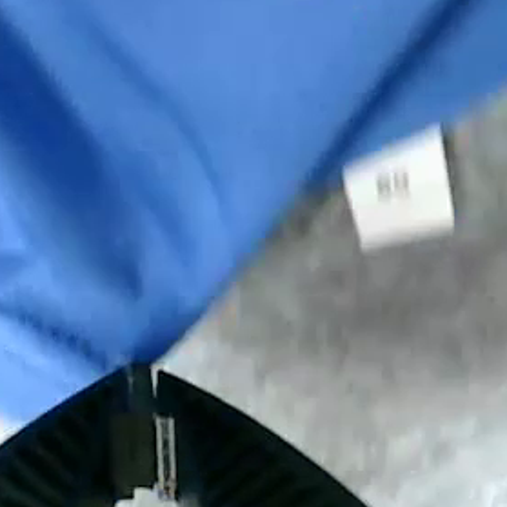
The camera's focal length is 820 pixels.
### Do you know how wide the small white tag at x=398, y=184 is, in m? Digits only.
0.017

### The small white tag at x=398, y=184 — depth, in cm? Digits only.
13.7

